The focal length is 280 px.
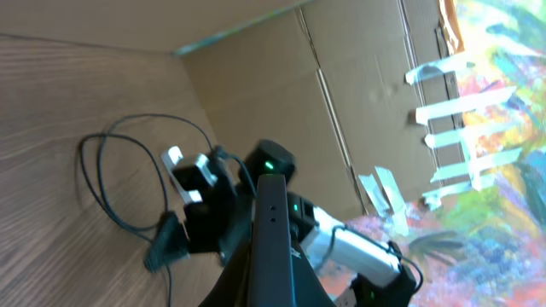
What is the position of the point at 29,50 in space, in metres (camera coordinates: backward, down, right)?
(-0.411, -0.154, -0.365)

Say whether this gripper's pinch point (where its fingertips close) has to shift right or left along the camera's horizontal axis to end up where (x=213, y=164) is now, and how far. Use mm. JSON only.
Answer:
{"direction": "left", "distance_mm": 76}

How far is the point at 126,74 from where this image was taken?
0.629 metres

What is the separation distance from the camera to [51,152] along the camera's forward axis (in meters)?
0.391

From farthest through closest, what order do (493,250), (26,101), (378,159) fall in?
(493,250) > (378,159) > (26,101)

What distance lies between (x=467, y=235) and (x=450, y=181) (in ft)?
0.860

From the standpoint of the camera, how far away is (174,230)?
0.364 metres

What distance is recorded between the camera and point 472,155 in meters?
1.002

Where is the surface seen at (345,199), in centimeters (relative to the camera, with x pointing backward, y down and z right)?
(-108.5, 17.7, 27.9)

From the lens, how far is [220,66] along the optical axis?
0.970 m

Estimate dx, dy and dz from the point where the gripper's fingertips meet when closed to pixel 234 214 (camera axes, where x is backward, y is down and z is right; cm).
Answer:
(-23.3, 3.8, -4.6)

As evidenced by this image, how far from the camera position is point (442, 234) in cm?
110.8

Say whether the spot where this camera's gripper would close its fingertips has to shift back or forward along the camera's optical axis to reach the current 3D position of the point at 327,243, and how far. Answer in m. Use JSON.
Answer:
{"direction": "forward", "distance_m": 0.356}

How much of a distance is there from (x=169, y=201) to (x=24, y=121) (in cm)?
31.5

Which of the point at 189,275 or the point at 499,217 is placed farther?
the point at 499,217

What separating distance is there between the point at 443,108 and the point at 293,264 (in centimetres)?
107.8

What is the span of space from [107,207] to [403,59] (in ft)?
3.067

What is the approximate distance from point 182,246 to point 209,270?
0.361 meters

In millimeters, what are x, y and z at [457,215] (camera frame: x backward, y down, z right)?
(-1078, 241, 721)

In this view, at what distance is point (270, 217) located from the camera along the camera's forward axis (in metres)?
0.064

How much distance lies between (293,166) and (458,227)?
1015mm

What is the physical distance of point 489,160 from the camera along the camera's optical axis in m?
1.005

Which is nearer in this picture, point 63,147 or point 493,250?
point 63,147

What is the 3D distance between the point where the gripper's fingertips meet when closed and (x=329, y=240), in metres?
0.382

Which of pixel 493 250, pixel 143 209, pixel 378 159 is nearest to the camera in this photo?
pixel 143 209

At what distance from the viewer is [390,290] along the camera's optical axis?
0.472m

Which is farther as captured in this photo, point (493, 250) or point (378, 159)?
point (493, 250)
